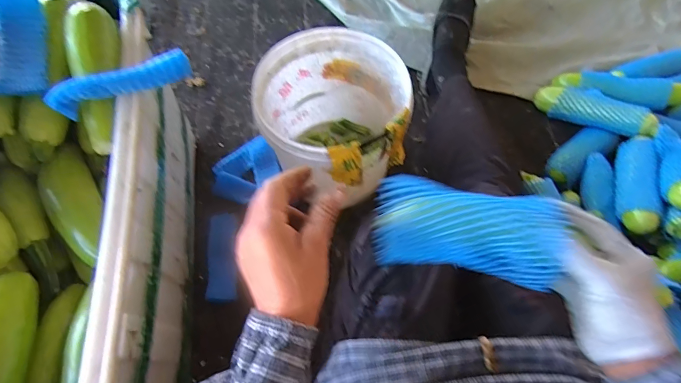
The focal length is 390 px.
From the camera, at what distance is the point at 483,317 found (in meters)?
0.499

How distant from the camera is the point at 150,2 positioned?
1.068 metres

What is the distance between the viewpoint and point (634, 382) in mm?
322

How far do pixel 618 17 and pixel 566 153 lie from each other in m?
0.523

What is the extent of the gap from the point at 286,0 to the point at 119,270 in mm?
918

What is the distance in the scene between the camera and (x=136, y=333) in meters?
0.462

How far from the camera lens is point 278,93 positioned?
2.417 ft

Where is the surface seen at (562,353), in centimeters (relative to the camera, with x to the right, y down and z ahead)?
(24.9, 18.1, 43.3)

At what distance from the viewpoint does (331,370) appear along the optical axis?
451 mm

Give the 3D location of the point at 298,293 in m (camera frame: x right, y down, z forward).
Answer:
(-0.035, 0.083, 0.318)

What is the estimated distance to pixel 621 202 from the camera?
722mm

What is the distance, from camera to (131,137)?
475 mm

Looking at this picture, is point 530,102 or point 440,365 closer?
point 440,365

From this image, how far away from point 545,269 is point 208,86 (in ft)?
2.801

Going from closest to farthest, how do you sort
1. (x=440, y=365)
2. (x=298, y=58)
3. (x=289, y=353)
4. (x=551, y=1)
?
1. (x=289, y=353)
2. (x=440, y=365)
3. (x=298, y=58)
4. (x=551, y=1)

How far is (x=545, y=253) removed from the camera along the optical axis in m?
0.351

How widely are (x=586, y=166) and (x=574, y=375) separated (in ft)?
1.630

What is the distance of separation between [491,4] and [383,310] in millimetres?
858

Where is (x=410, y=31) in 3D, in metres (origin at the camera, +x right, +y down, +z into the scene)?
(0.170, -0.389, 0.942)

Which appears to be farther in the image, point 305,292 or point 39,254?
point 39,254

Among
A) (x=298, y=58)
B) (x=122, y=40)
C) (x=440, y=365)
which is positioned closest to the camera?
(x=440, y=365)

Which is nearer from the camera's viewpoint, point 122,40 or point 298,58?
point 122,40

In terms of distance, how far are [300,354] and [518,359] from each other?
0.866 ft
